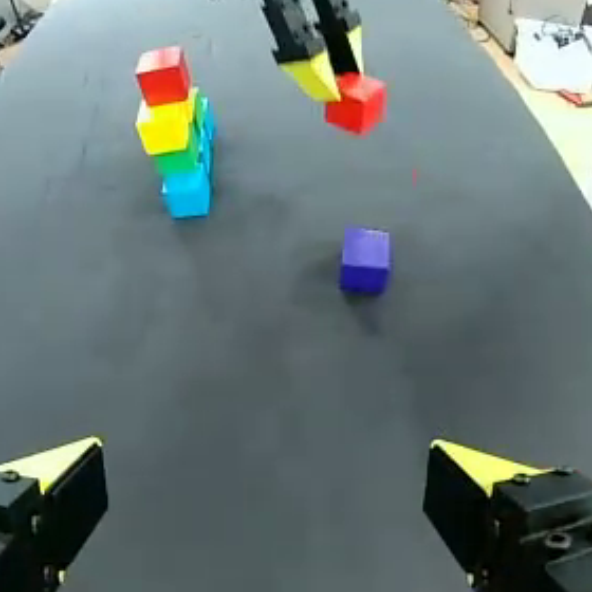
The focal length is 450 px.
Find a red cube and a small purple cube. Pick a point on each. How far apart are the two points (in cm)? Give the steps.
Red cube: at (165, 83), depth ≈ 27.2 cm
Small purple cube: at (366, 259), depth ≈ 27.5 cm
Offset across the image ≈ 17.6 cm
Depth offset = 27.5 - 27.2 = 0.3 cm
Straight-line distance = √(offset across the image² + depth offset²) = √(17.6² + 0.3²) = 17.6 cm
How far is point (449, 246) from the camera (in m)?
0.309
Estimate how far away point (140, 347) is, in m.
0.293
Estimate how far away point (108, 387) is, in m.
0.280
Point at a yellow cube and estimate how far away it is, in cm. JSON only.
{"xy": [165, 125], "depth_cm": 28.3}
